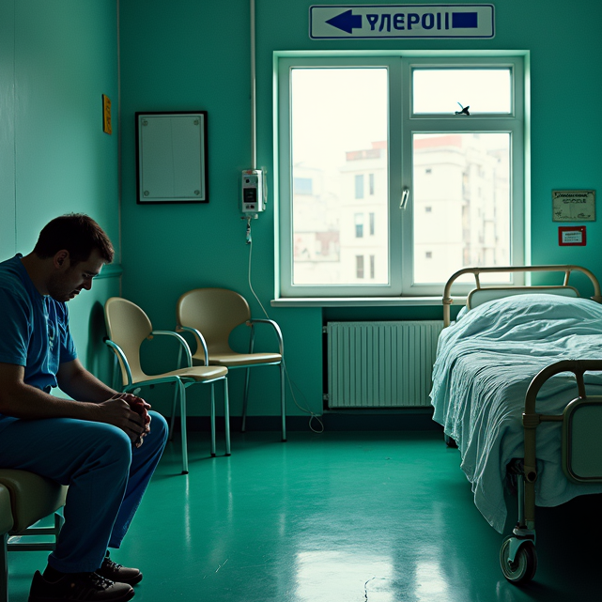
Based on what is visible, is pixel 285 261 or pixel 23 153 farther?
pixel 285 261

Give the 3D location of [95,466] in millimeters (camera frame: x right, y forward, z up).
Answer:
(-620, 2510, -500)

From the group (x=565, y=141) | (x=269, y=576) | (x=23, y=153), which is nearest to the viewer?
(x=269, y=576)

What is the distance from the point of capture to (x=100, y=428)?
2.54m

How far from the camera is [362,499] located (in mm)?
3665

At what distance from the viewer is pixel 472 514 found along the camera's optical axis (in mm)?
3392

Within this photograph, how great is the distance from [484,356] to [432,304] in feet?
5.20

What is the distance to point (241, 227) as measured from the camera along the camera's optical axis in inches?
204

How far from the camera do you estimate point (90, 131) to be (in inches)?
184

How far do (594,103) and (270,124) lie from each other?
2089 millimetres

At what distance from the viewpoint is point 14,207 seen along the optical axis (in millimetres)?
3695

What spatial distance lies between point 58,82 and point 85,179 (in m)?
0.60

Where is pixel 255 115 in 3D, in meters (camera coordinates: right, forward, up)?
(-0.29, 5.14, 1.19)

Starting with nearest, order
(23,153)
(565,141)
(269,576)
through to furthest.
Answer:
(269,576)
(23,153)
(565,141)

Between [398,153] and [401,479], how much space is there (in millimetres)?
2261

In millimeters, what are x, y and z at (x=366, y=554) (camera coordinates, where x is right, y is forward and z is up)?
(244, 2958, -927)

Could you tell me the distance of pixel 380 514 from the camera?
11.3ft

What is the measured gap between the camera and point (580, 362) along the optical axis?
2.45 metres

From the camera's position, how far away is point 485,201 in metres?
5.24

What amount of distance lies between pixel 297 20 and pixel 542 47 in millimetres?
1586

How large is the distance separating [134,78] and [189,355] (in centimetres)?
187

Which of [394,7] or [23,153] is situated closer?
[23,153]
